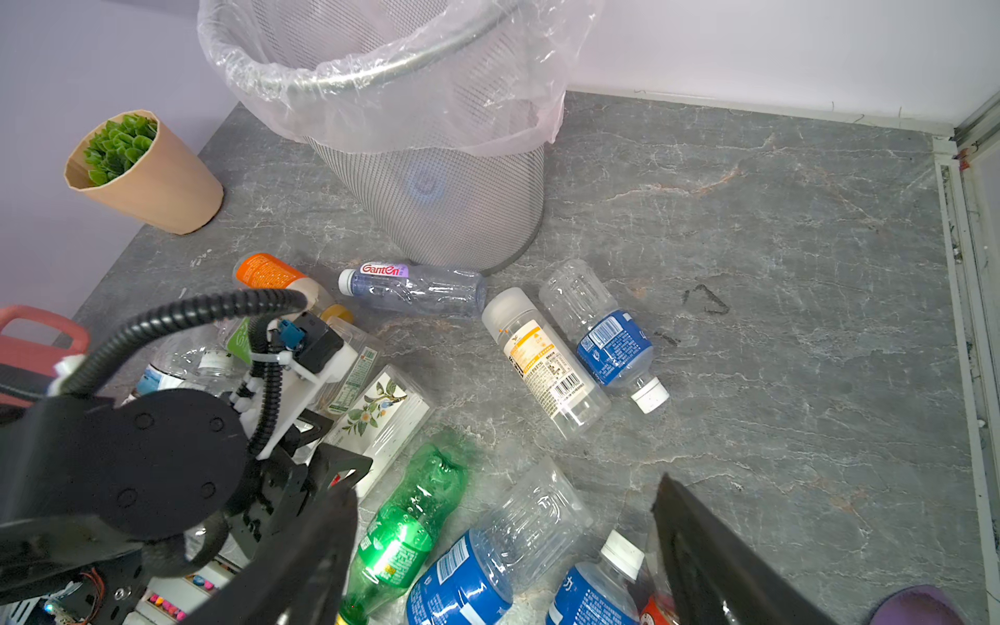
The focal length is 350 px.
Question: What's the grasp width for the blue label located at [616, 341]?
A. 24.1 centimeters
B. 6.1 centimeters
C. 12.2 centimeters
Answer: B

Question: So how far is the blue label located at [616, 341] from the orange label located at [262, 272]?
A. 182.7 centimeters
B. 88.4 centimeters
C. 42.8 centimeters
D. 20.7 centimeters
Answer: C

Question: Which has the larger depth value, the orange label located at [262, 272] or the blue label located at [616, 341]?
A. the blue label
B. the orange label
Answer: B

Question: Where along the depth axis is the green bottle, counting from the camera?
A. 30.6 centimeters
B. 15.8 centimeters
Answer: A

